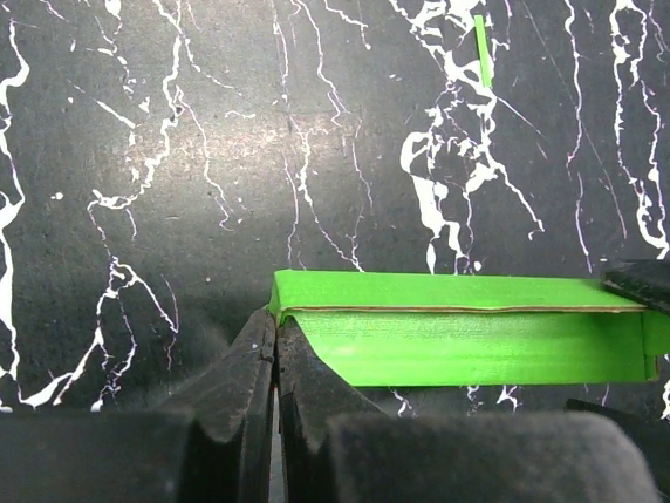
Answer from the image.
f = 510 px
Which has more distance from the camera: the spot at pixel (62, 13) or the spot at pixel (111, 449)?
Answer:
spot at pixel (62, 13)
What's the straight distance from the spot at pixel (111, 449) over to the spot at pixel (28, 257) in centimeters? Digits only.
Answer:
19.7
How far does the camera sit from the spot at pixel (243, 341) in centimeters? Digits only.
Answer:
11.9
How much distance separates the camera from the spot at pixel (28, 257) in centimeters? Digits only.
Answer:
19.3
Find out if the spot at pixel (402, 303) is farther than 10 cm from the camera
Yes or no?
Answer:
yes
What's the depth of the spot at pixel (349, 87) in this frame in centimeters? Digits only.
Answer:
23.8
Distance of the spot at pixel (177, 257) from the lens in centimeters? Digits only.
Answer:
21.4
